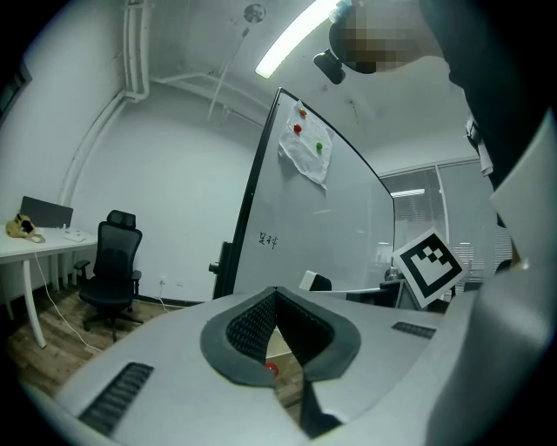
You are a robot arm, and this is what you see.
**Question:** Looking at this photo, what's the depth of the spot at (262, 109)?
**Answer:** Roughly 194.3cm from the viewpoint.

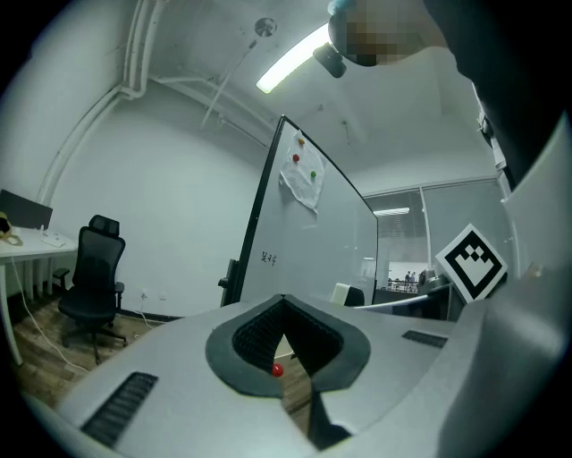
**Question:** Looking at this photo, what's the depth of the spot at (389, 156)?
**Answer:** Roughly 186.6cm from the viewpoint.

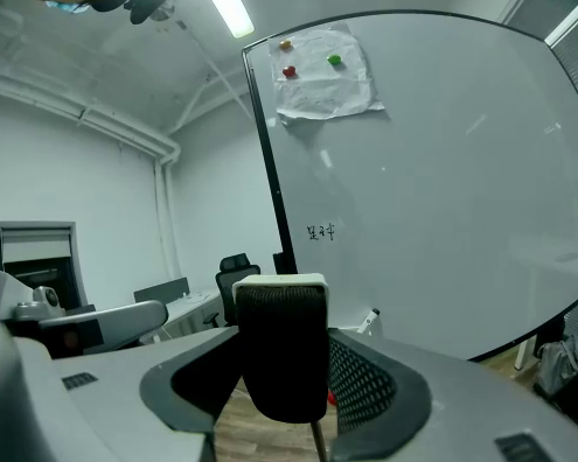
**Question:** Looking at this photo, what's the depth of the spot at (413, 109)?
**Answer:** Roughly 26.9cm from the viewpoint.

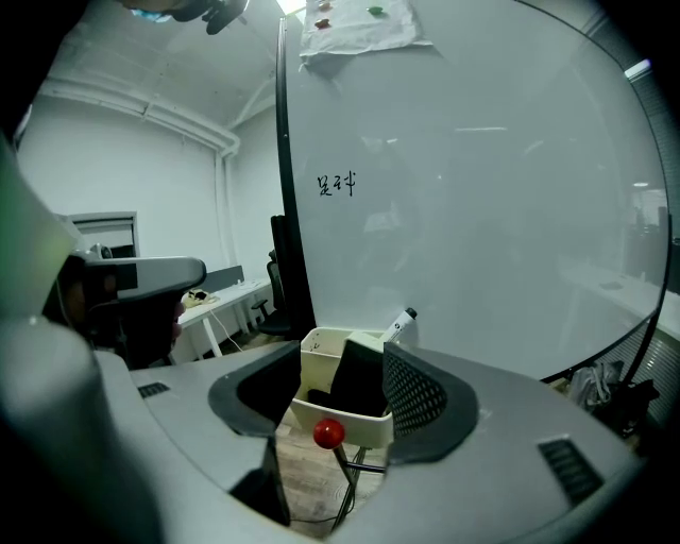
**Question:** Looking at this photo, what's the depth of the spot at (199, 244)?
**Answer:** Roughly 175.4cm from the viewpoint.

